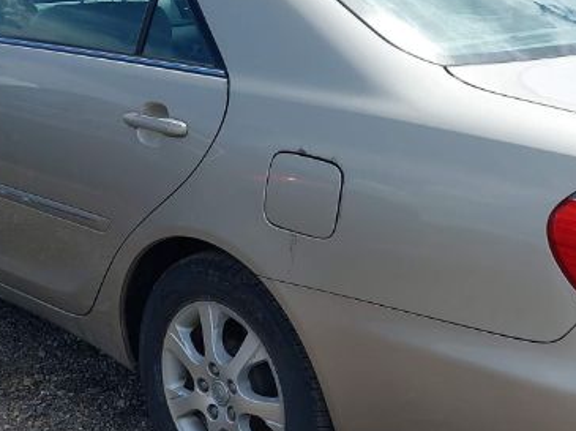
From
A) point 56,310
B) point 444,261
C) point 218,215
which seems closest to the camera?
point 444,261

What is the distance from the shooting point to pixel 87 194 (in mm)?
2935

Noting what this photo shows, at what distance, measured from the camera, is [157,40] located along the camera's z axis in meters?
2.84

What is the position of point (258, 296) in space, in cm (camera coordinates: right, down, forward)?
(-7, 18, 252)

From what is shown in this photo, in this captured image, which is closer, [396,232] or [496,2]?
[396,232]

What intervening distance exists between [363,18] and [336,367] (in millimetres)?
784

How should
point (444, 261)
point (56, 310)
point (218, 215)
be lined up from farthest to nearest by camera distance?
point (56, 310) > point (218, 215) > point (444, 261)

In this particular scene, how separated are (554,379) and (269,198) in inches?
29.6

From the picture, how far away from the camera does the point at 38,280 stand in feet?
10.7

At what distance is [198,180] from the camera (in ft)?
8.48

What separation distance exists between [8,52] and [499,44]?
1497mm

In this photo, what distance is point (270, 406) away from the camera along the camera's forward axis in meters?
2.60

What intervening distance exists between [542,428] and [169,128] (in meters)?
1.15

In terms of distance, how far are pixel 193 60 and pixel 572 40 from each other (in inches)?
36.6

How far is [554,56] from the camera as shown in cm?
252

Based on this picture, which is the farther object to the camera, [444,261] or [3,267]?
[3,267]

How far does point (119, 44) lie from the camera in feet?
9.69

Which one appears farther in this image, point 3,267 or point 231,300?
point 3,267

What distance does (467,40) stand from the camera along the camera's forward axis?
98.9 inches

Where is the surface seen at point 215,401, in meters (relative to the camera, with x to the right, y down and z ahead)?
(-0.18, 0.46, 2.76)

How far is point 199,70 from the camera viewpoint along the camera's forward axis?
2681mm

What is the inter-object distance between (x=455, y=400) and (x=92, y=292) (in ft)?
4.05

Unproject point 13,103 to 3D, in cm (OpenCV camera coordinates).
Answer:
(-78, -32, 319)
